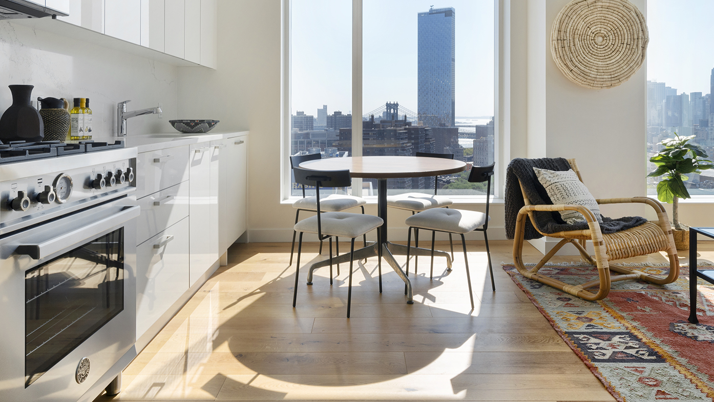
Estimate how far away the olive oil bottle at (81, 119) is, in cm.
247.3
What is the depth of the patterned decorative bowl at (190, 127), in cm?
372.3
